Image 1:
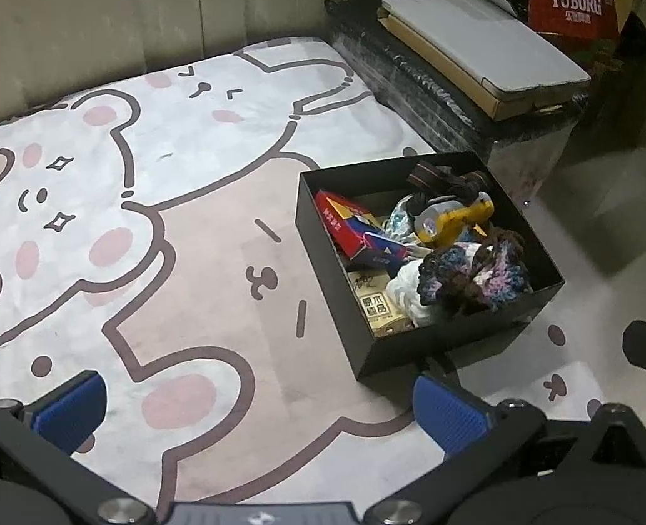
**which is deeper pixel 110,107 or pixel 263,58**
Pixel 263,58

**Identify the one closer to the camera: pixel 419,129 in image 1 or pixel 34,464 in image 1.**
Pixel 34,464 in image 1

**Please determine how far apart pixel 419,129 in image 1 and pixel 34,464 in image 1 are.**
58cm

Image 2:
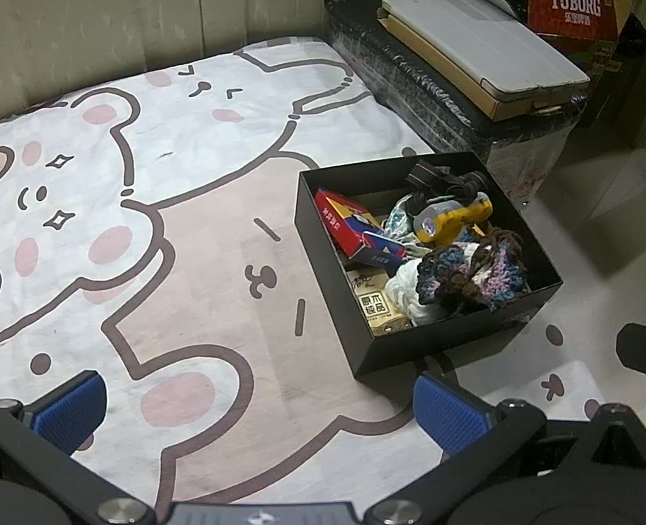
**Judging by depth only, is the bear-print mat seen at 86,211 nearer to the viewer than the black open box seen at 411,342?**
No

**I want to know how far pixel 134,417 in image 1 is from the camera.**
34cm

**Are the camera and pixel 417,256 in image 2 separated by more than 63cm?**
No

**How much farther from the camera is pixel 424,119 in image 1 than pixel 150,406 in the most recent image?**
21cm

